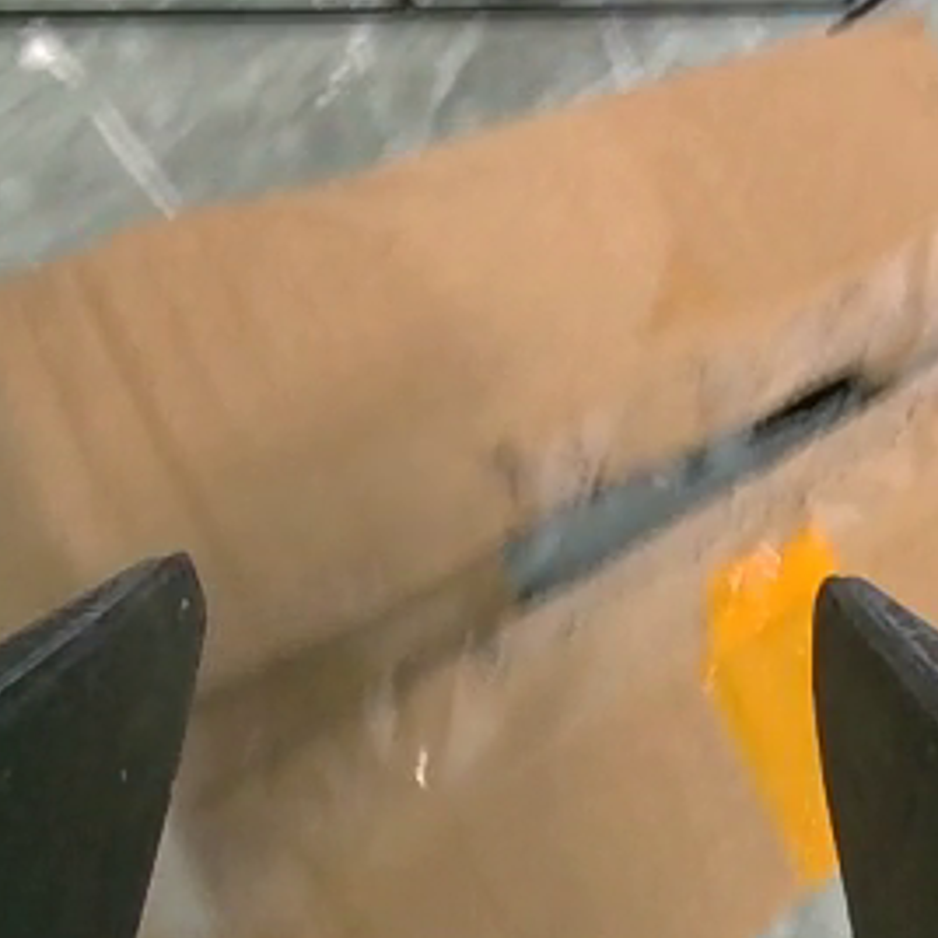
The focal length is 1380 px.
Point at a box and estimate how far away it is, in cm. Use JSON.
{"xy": [477, 824], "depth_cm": 22.9}
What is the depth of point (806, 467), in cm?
28.1
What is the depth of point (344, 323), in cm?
24.1
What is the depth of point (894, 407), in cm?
29.8
